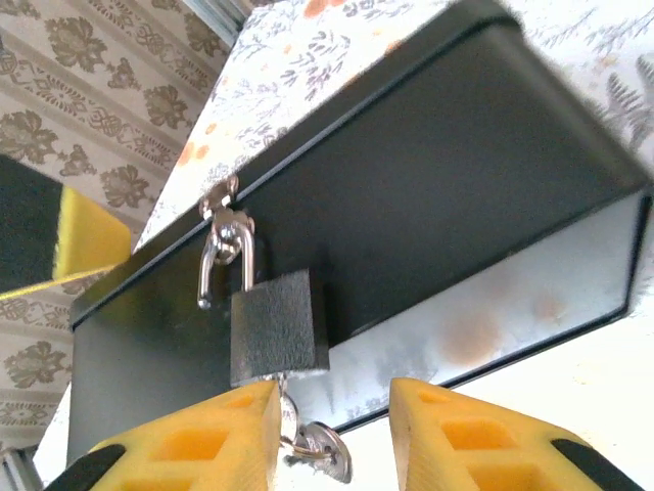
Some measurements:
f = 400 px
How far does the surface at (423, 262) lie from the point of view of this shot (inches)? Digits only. 4.5
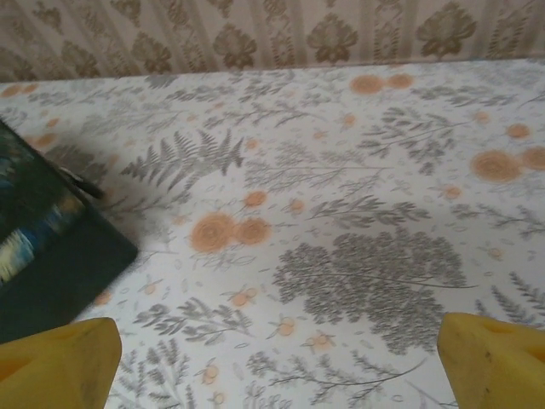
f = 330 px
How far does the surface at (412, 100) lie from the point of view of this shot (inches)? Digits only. 15.3
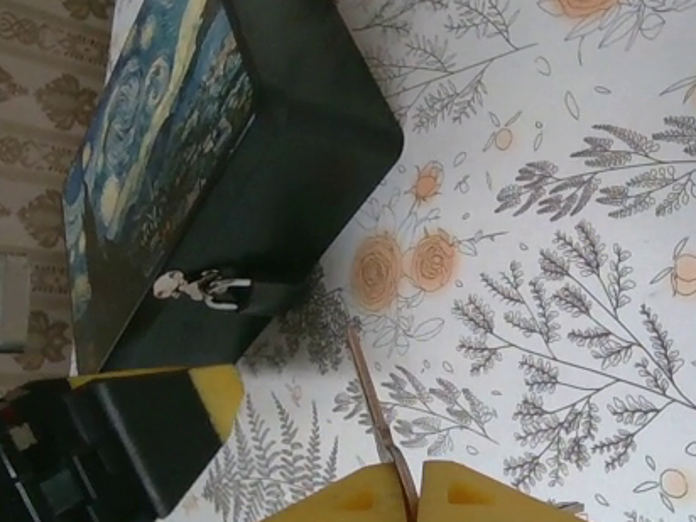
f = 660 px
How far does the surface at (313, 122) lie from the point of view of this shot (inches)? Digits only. 11.5
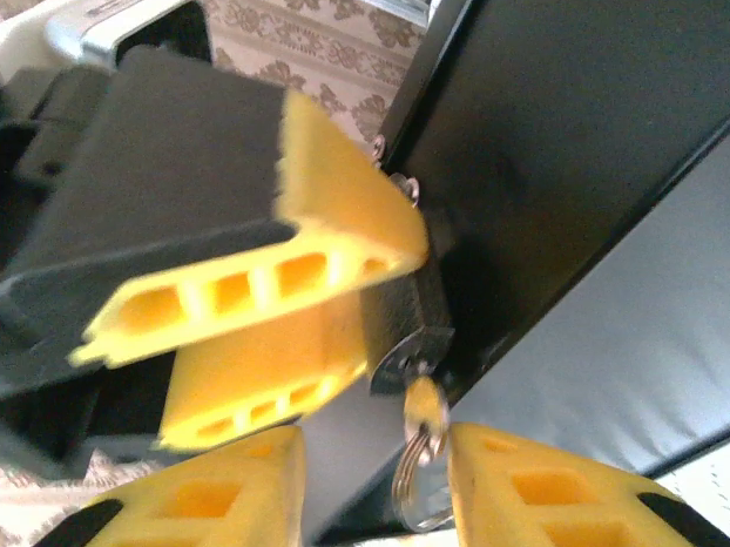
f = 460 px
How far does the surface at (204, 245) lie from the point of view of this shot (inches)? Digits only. 2.4
